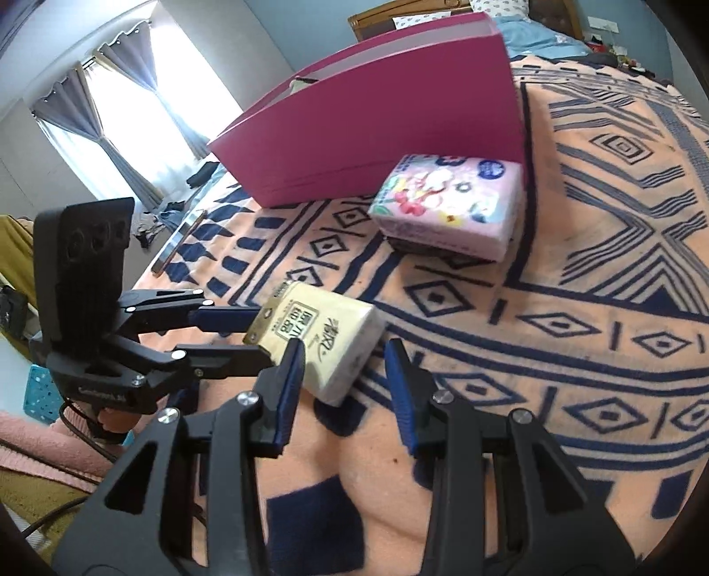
Distance, point (x=443, y=258) to point (x=158, y=389) (mm)?

171 millimetres

Relative to the camera, is point (x=158, y=389) farther off than point (x=298, y=63)? (Y/N)

N

how far apart point (x=420, y=298) and point (x=535, y=371)
(in mm)

76 millimetres

Need depth of point (x=423, y=324) from the camera. (in mm)

139 millimetres

Point (x=443, y=258) — depth (mm)?

156 millimetres

